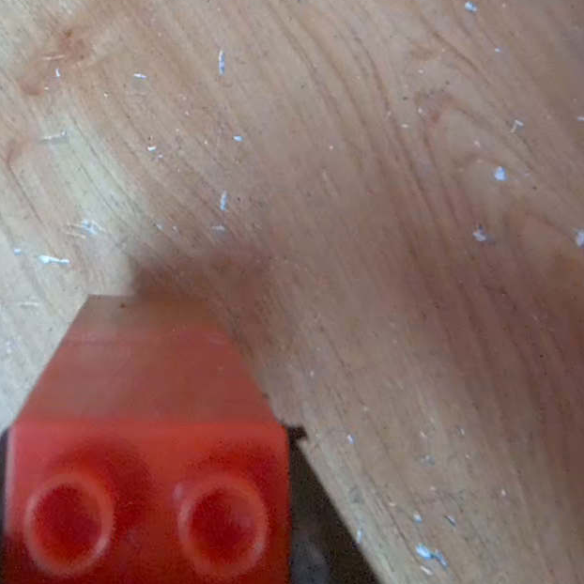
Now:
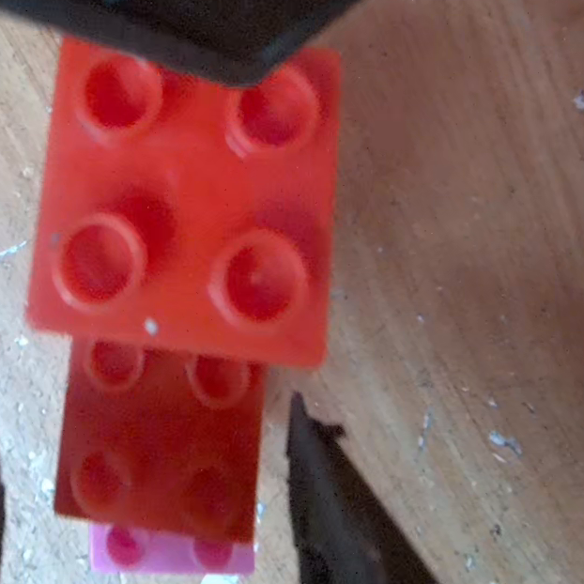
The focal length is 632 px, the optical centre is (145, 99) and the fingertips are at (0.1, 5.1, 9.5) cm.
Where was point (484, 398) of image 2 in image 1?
[410, 512]
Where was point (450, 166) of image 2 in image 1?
[369, 295]
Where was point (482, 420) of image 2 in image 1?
[408, 533]
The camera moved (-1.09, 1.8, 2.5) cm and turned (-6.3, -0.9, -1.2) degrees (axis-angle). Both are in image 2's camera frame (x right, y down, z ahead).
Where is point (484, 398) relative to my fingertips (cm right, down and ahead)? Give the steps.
Match in image 1: (410, 512)
Lens distortion: small
Corrected for the turn = (410, 512) rotated by (6.3, 0.9, 1.2) degrees = (397, 426)
Disparity in x = 397 - 484 = -87 px
Pixels from centre = 397 - 145 = 252 px
Depth = (focal length * move right - pixels from centre * move ahead) / disparity = (632 * (-1.09) - 252 * 2.5) / (-87) = (-688.88 - 630) / (-87) = -1318.88 / (-87) = 15.2 cm
Right of the camera: about 8.2 cm
Down from the camera: about 6.7 cm
From the fingertips = (right, down, depth) - fingertips = (8.2, 6.7, 15.2) - (0.1, 5.1, 9.5) = (8.1, 1.6, 5.7) cm
Would the fingertips close on that exact spot? no
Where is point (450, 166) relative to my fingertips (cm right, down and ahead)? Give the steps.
Match in image 1: (369, 295)
Lens distortion: small
Corrected for the turn = (369, 295) rotated by (6.3, 0.9, 1.2) degrees = (370, 227)
Disparity in x = 370 - 450 = -80 px
Pixels from centre = 370 - 145 = 225 px
Depth = (focal length * move right - pixels from centre * move ahead) / disparity = (632 * (-1.09) - 225 * 2.5) / (-80) = (-688.88 - 562.5) / (-80) = -1251.38 / (-80) = 15.6 cm
Right of the camera: about 7.5 cm
Down from the camera: about 1.5 cm
From the fingertips = (right, down, depth) - fingertips = (7.5, 1.5, 15.6) - (0.1, 5.1, 9.5) = (7.4, -3.6, 6.1) cm
Would the fingertips close on that exact spot? no
